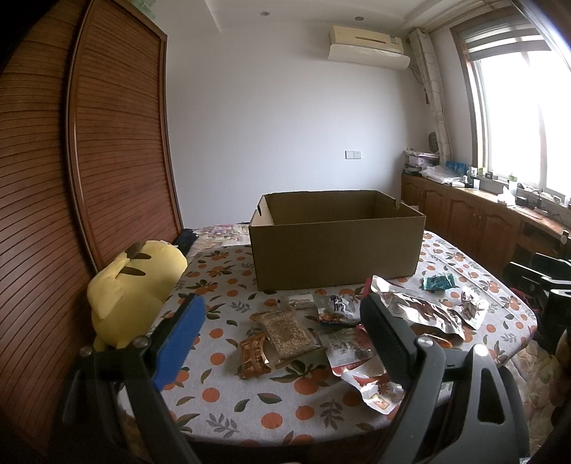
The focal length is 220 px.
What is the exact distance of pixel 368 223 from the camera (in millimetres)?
335

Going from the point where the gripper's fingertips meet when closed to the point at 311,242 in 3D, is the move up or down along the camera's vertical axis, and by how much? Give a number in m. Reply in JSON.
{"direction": "up", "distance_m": 0.026}

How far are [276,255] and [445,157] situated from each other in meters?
2.208

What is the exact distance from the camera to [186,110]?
5.937ft

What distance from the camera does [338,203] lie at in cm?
55.8

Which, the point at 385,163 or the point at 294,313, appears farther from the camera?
the point at 385,163

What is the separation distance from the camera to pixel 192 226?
2289mm

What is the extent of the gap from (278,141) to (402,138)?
1.355 metres

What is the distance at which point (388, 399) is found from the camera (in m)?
0.150

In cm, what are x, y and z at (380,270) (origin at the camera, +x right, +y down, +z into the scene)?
(17.9, 6.2, 37.4)

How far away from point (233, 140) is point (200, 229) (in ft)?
3.542

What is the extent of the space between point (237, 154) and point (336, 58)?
1.441 m

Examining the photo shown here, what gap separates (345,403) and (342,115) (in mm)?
2271

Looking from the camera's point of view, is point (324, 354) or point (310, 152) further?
point (310, 152)

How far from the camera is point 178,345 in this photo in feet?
0.256

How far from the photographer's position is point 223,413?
0.561ft

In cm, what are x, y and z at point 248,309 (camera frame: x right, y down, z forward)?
(-5.8, 11.9, 34.2)

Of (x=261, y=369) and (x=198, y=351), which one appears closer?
(x=261, y=369)

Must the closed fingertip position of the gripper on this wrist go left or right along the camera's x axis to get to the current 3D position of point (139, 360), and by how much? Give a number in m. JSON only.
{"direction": "left", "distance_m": 0.052}

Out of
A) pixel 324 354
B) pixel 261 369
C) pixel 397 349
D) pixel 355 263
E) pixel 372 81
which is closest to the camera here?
pixel 397 349

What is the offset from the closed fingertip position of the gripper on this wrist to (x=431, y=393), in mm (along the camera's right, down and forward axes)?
(46, 13, -89)

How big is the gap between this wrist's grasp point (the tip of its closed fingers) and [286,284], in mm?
259

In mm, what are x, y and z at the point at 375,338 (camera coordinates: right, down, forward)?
(43, 48, 89)

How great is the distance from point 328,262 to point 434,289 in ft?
0.665

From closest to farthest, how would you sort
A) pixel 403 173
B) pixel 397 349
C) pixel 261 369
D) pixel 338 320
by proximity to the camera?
pixel 397 349 → pixel 261 369 → pixel 338 320 → pixel 403 173

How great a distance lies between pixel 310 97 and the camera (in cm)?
182.5

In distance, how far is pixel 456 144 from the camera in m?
1.490
